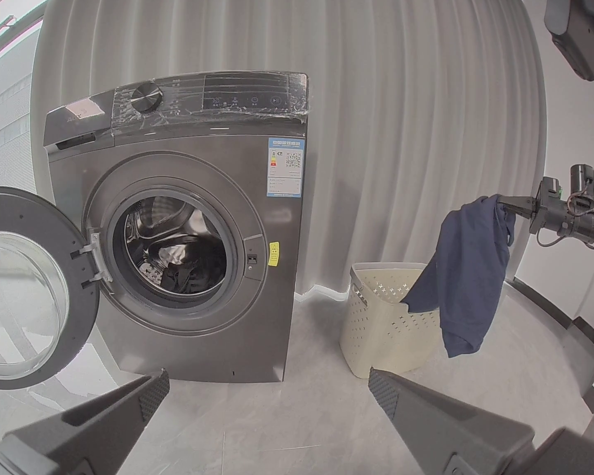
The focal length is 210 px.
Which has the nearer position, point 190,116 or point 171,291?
point 190,116

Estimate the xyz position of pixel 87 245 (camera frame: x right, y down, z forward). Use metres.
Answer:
(-0.485, 0.001, 0.359)

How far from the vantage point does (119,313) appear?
0.44 meters

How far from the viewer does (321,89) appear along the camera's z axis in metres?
0.83

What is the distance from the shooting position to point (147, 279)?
1.677ft

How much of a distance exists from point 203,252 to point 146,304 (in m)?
0.30

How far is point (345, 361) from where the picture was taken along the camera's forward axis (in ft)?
2.46

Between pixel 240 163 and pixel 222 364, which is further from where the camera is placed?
pixel 222 364

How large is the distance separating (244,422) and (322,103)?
1196 millimetres

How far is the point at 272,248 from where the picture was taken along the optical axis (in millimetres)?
453

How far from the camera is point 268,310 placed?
1.660ft

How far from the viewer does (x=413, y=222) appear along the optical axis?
1.14 meters

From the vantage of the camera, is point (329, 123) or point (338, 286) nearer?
point (329, 123)

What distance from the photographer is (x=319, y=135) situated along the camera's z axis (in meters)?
0.89

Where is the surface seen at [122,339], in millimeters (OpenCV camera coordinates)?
(-526, 301, 469)

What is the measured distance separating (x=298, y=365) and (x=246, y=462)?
38.8cm

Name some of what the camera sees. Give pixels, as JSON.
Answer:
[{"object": "open door", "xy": [6, 287]}]

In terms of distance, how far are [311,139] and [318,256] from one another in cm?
60.3
